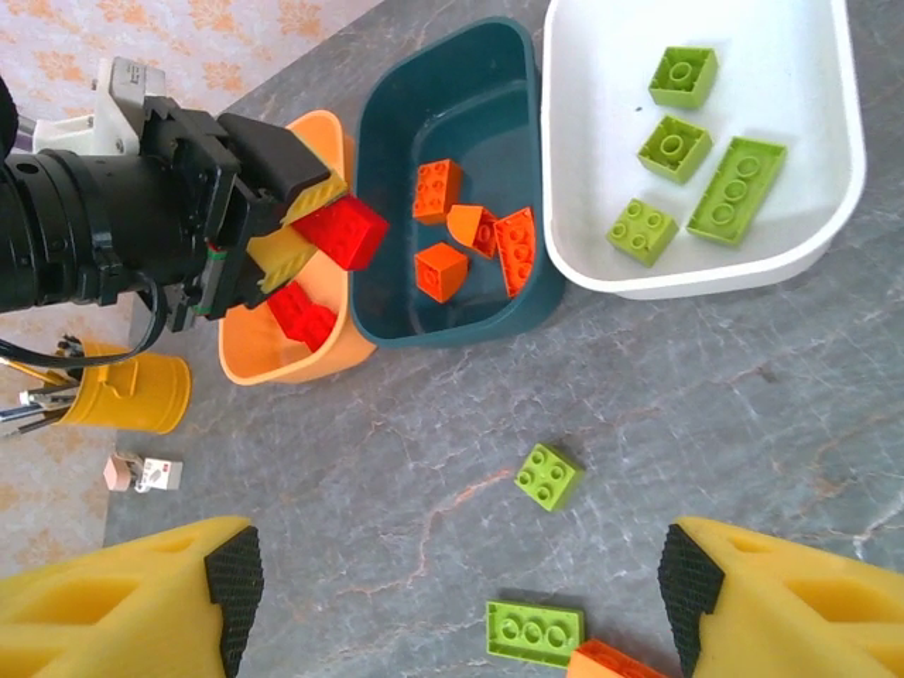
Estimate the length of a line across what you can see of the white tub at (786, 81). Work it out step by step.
True size ≈ 16.8 cm
Opposite edges: (543, 149), (863, 149)
Size in pixels = 863 − 543 = 320 px
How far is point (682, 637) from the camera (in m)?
0.086
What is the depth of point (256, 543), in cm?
9.4
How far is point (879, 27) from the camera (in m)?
0.321
